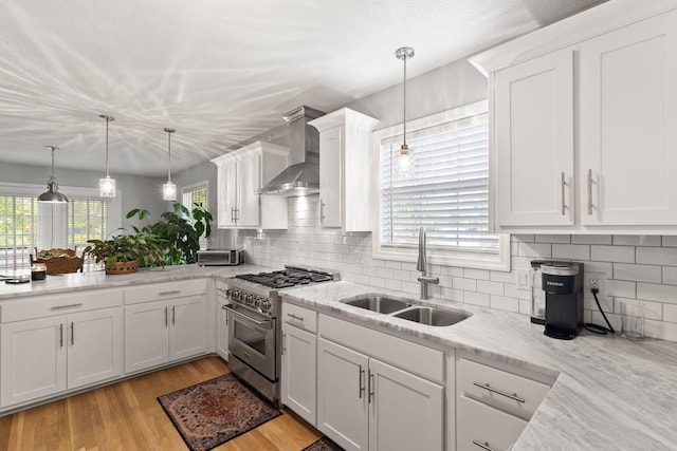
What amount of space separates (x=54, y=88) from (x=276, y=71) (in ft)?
6.18

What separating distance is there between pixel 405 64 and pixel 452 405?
2.13 meters

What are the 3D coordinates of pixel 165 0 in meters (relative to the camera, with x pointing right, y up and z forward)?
(-0.87, 1.13, 1.62)

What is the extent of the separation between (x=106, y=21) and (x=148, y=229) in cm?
291

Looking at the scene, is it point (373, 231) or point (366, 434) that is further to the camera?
point (373, 231)

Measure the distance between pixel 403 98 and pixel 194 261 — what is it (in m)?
3.86

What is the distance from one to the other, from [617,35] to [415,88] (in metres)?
1.30

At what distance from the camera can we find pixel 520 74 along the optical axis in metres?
1.61

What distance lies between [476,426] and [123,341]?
9.98 ft

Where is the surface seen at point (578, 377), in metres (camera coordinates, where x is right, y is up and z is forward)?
(0.86, -0.55, 1.16)

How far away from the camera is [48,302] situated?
2619 mm

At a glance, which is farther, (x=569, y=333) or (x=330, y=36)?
(x=330, y=36)

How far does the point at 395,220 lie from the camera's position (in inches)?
104

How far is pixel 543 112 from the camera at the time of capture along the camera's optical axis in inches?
60.8

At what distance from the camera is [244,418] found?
8.02ft

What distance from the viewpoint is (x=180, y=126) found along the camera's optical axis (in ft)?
12.1

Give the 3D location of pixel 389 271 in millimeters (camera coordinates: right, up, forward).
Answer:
(420, -381, 2639)

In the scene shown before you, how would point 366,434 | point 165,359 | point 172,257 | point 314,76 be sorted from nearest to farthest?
point 366,434, point 314,76, point 165,359, point 172,257

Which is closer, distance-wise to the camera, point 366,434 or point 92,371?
point 366,434

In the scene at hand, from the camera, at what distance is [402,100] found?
2.56m

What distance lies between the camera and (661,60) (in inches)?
49.1

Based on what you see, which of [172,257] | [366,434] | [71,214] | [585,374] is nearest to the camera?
[585,374]

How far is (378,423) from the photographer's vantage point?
184 centimetres
